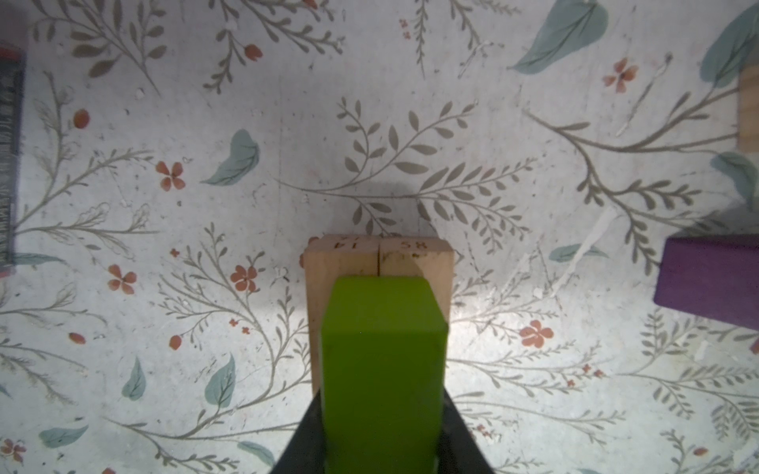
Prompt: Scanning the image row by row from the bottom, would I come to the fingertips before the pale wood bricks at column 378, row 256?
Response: Yes.

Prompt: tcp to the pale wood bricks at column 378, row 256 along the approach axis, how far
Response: That'd be 0.6 inches.

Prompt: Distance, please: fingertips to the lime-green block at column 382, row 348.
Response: Around 1.6 inches, I'd say.

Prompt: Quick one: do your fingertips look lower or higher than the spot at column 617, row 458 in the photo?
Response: In the photo, the fingertips appear higher than the spot at column 617, row 458.

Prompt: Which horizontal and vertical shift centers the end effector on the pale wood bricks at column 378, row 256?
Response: Correction is 0.0 inches to the right and 1.7 inches up.

